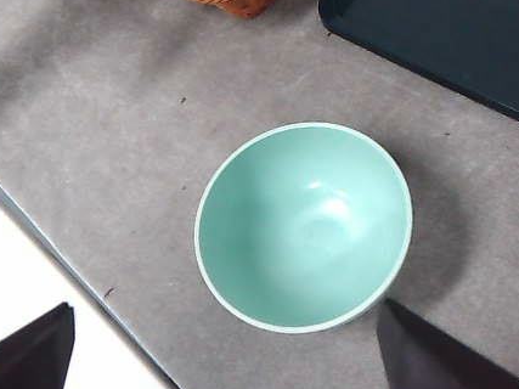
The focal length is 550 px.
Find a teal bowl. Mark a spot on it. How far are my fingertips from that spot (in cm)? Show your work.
Where the fingertips would meet: pixel (230, 318), depth ≈ 12.3 cm
Teal bowl: pixel (304, 225), depth ≈ 34.7 cm
Ahead = object depth - fingertip depth = 34.7 - 12.3 = 22.4 cm
Right of the fingertips ≈ 4.9 cm
Down from the fingertips ≈ -0.5 cm
Distance = √(ahead² + right² + down²) = √(22.4² + 4.9² + (-0.5)²) = 22.9 cm
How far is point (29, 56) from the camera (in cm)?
53.8
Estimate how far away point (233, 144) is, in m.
0.402
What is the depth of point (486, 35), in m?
0.353
